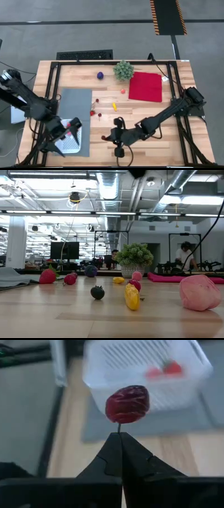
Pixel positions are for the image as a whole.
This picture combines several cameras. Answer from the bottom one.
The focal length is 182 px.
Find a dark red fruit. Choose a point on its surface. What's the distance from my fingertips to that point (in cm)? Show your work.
Where the fingertips would meet: at (119, 439), depth: about 10.9 cm
Dark red fruit: at (128, 404), depth: about 10.9 cm
Forward = object depth - fingertip depth = 10.9 - 10.9 = 0.0 cm
Right of the fingertips: about 0.6 cm
Down from the fingertips: about -2.1 cm
Total distance = sqrt(forward^2 + right^2 + down^2) = sqrt(0.0^2 + 0.6^2 + (-2.1)^2) = 2.2 cm
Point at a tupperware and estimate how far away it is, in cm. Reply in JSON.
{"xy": [146, 365], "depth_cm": 40.5}
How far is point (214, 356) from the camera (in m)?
0.391
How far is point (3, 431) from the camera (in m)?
1.430
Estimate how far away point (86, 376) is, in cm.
29.9
